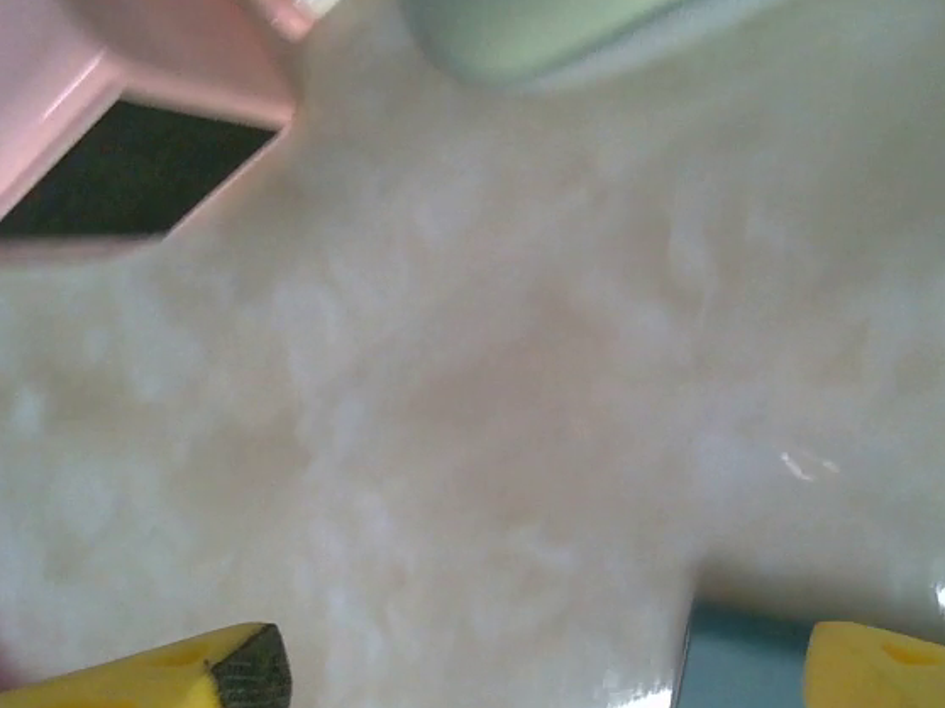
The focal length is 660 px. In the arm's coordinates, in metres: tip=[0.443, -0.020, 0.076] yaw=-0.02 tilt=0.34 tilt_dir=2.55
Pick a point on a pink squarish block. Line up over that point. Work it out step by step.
Pink squarish block: at (117, 94)
Spot straight below the gripper: (629, 480)
Offset right in the picture ~ -0.074 m
Offset up in the picture ~ 0.078 m
Picture right, in the arm's axes = (cos(yaw), sin(yaw)) = (cos(-0.02), sin(-0.02)) = (1.000, -0.020)
Picture up, in the arm's axes = (-sin(yaw), cos(yaw)) = (0.020, 1.000)
Move = offset right * picture right + offset up * picture up = -0.074 * (1.000, -0.020) + 0.078 * (0.020, 1.000) = (-0.072, 0.079) m
Target = tip + move = (0.443, -0.020) + (-0.072, 0.079) = (0.371, 0.059) m
Distance to move = sqrt((-0.072)**2 + 0.079**2) = 0.107 m
Lined up before the move (within 0.02 m)? 0.107 >= 0.02, so no
